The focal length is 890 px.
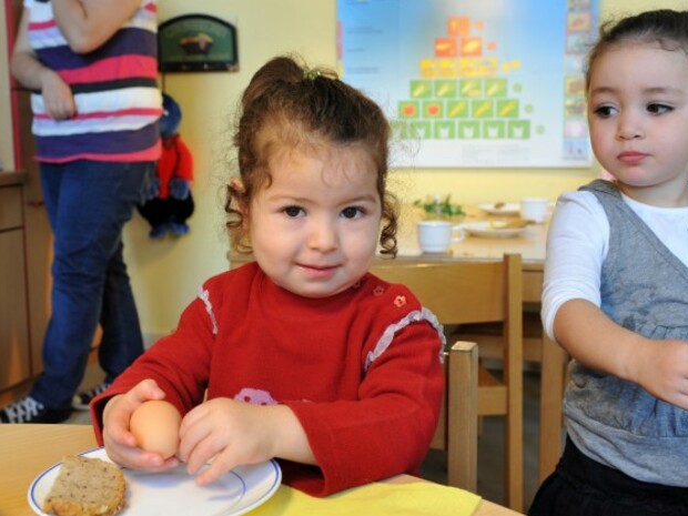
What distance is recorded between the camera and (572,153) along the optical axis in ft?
11.3

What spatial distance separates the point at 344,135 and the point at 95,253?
1.91 meters

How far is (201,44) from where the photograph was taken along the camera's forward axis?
3.71 metres

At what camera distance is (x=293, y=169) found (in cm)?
90

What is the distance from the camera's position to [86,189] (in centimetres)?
258

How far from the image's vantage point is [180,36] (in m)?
3.73

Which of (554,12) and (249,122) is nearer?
(249,122)

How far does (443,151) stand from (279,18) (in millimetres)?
874

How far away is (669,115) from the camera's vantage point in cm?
108

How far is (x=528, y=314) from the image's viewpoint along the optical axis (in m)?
2.51

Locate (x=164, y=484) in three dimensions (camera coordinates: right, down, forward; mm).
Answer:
(-151, 190, 741)

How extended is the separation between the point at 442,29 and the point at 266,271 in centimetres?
278

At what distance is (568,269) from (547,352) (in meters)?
0.49

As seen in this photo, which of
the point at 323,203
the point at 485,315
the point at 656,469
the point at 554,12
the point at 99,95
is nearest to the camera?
the point at 323,203

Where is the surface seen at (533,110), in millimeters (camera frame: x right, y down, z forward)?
(735, -574, 3473)

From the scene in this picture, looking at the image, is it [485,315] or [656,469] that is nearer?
[656,469]

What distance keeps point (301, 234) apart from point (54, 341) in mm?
2043

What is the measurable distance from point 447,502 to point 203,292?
412mm

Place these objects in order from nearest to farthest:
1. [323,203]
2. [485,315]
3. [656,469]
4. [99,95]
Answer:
1. [323,203]
2. [656,469]
3. [485,315]
4. [99,95]

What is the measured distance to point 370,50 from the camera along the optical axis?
3587 millimetres

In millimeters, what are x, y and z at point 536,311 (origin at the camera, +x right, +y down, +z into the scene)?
(612, 169, 2840)

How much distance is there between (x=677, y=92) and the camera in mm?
1079

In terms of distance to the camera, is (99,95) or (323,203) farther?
(99,95)
